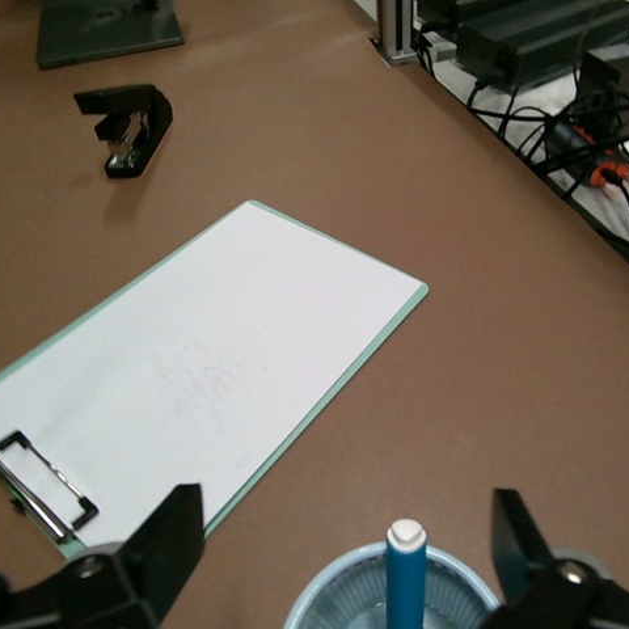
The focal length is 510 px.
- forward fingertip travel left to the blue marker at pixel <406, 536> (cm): 2.1
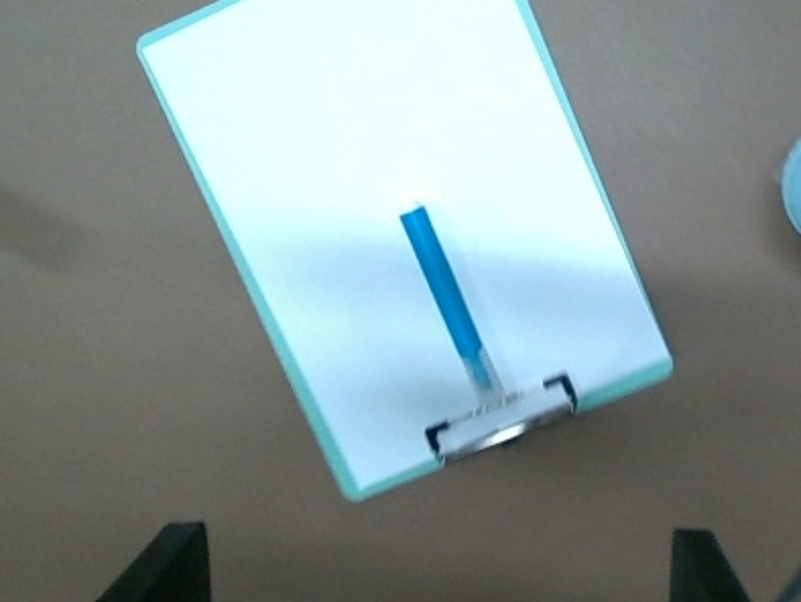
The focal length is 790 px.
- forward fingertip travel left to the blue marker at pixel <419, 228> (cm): 30.3
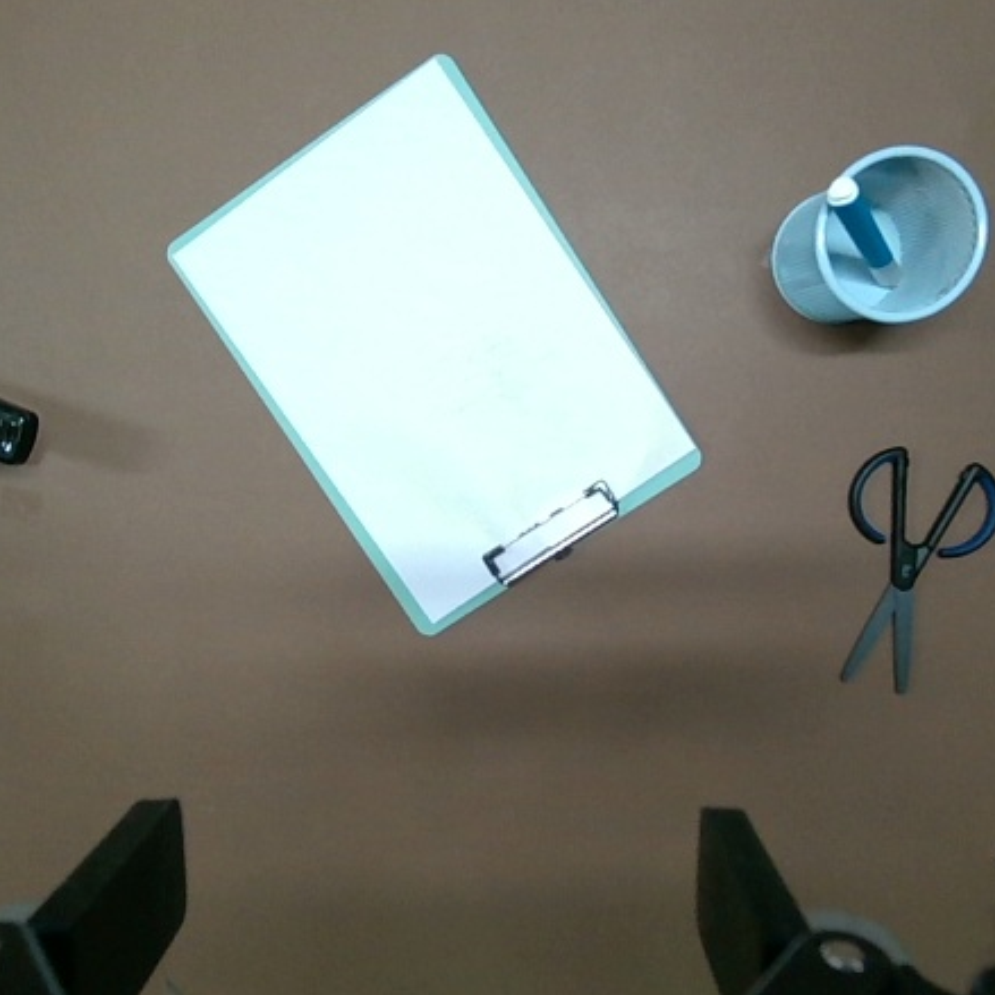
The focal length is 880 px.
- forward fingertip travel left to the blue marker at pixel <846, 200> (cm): 29.6
